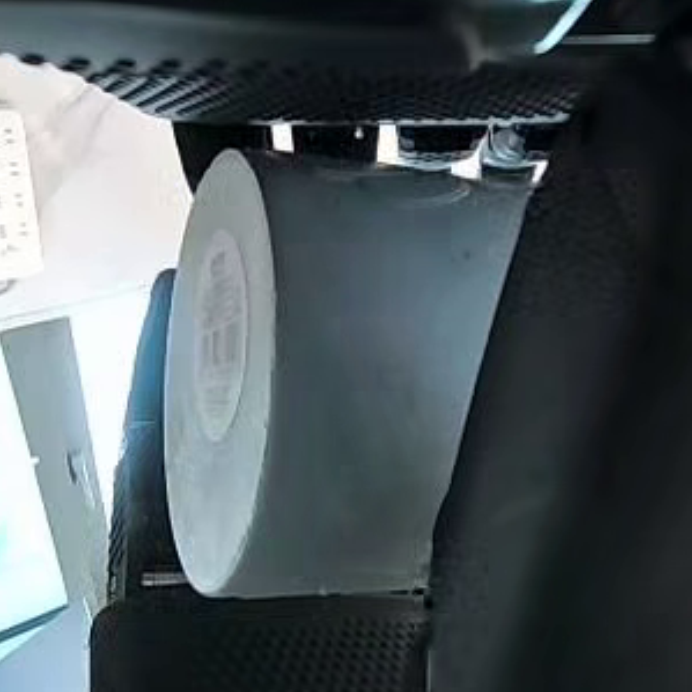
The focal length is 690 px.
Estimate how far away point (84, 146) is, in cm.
86.5
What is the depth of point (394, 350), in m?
0.081
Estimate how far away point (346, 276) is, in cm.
8.1
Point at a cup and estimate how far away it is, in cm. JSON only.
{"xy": [297, 396], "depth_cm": 7.7}
